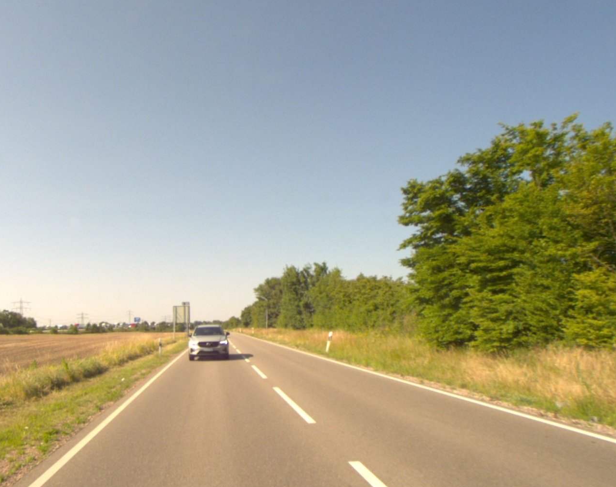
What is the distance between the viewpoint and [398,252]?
62.9 ft

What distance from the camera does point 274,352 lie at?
24.4m

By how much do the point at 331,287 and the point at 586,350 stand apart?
25929 mm

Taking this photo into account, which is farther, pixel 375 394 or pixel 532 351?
pixel 532 351

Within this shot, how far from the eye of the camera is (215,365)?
1727 centimetres

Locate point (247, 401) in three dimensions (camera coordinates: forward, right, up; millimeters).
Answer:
(9122, -1320, -3405)

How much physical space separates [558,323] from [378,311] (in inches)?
668

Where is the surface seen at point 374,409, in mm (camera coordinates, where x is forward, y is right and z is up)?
(8415, 1211, -3140)

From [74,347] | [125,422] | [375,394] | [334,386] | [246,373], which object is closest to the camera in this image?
[125,422]

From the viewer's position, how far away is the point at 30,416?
7200mm

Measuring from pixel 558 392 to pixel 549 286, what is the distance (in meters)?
3.87

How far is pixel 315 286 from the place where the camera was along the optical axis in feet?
153

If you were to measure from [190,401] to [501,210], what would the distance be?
10627 millimetres

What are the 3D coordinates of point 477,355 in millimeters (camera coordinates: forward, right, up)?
(15629, 5346, -3765)

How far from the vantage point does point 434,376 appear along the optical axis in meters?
12.8

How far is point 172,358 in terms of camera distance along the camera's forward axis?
71.4 ft

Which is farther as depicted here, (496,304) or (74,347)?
(74,347)

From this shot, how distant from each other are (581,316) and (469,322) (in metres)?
4.27

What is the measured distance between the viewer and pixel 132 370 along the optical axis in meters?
16.1

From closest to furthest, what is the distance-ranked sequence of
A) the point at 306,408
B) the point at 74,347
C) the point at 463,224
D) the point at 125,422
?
the point at 125,422
the point at 306,408
the point at 463,224
the point at 74,347

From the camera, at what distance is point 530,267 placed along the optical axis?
13.9 m

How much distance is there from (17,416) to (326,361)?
13178mm

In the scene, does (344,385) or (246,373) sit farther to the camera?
(246,373)
